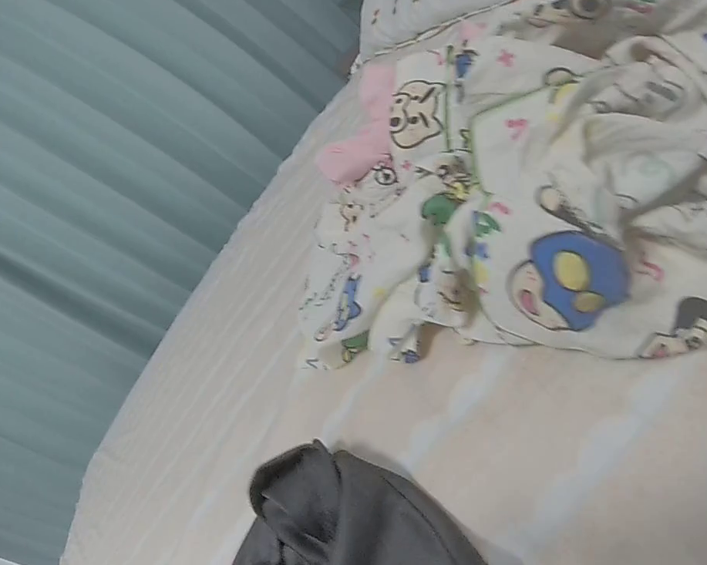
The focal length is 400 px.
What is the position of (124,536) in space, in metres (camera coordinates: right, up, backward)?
(-0.368, -0.380, -0.486)

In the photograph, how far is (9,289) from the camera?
1.22 metres

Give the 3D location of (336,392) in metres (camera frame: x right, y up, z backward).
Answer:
(-0.012, -0.080, -0.285)

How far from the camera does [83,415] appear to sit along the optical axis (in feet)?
4.78

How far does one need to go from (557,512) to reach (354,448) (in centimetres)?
13.5

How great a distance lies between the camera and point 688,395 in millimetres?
120

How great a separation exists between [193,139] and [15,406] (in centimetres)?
132.4

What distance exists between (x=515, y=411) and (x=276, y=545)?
15.6cm

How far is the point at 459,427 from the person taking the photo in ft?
0.62

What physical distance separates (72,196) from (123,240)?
0.24 m

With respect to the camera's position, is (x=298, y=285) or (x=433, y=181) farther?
(x=298, y=285)

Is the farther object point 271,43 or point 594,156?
point 271,43

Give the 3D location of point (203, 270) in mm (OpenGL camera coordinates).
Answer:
(-559, 61, -1465)

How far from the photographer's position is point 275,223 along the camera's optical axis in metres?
0.76

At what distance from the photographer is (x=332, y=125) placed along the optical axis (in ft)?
2.97

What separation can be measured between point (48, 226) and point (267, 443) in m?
1.40

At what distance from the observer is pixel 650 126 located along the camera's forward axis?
0.437 feet

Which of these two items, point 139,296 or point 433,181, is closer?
point 433,181

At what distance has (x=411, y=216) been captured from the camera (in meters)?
0.21

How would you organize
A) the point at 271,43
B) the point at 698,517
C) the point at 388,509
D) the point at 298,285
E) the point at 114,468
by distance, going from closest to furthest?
the point at 698,517 < the point at 388,509 < the point at 298,285 < the point at 114,468 < the point at 271,43

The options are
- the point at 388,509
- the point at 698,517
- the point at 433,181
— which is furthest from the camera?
the point at 433,181

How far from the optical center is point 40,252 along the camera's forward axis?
123.3 centimetres

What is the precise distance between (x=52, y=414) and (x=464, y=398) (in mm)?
1876
